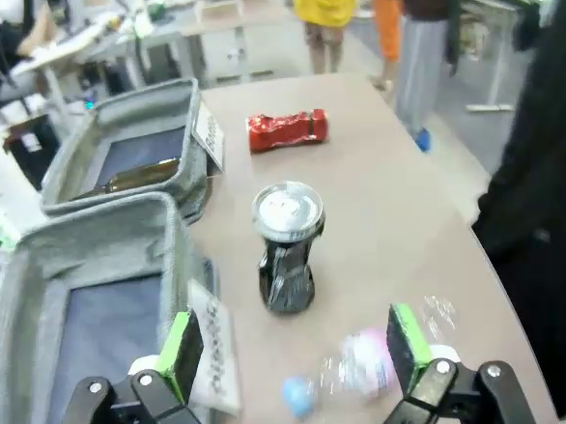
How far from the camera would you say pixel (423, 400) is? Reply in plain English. From the viewpoint of this photo, pixel (423, 400) is 0.078 m away.
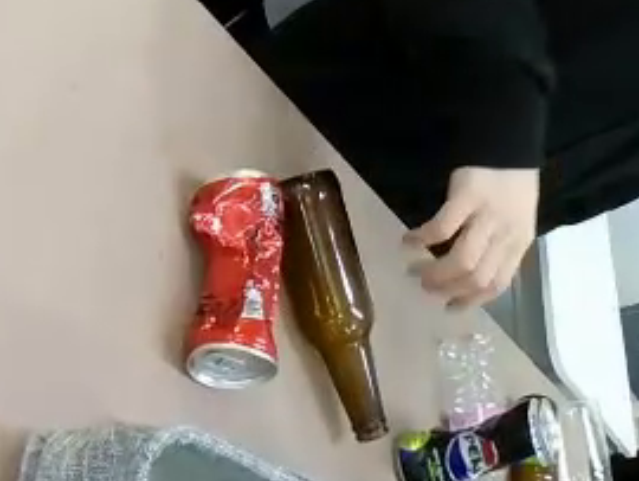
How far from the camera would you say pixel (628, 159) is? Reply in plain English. From the viewpoint of this photo, pixel (628, 159) is 0.811 m away.
